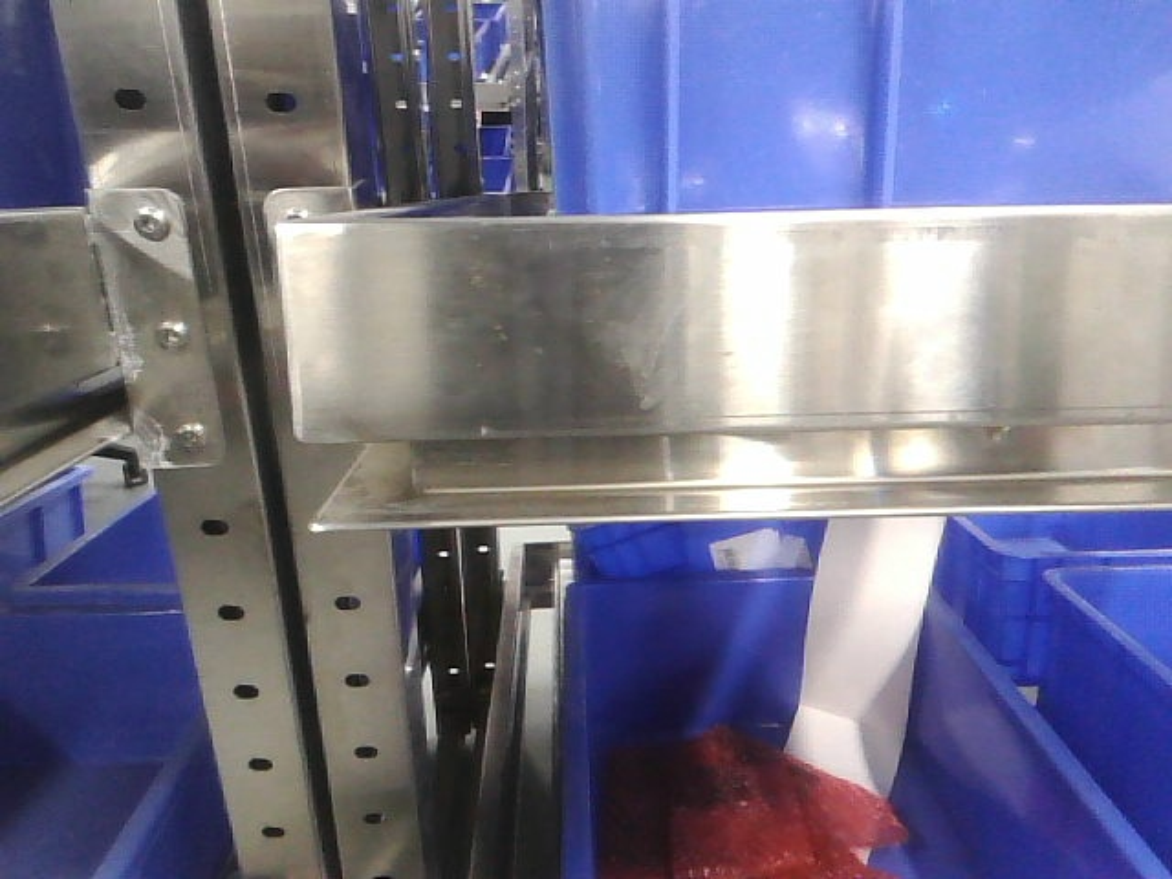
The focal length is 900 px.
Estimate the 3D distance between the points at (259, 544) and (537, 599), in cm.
96.9
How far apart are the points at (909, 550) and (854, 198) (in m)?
0.64
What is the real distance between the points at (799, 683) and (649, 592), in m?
0.18
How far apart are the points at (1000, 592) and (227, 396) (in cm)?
88.2
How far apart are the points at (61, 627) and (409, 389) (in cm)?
77.5
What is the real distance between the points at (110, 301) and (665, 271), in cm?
26.1
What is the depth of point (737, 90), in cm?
27.9
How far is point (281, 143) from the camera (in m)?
0.38
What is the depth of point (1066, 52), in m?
0.28
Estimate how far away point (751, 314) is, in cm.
28.1
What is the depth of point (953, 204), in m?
0.29
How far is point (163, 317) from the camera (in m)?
0.40
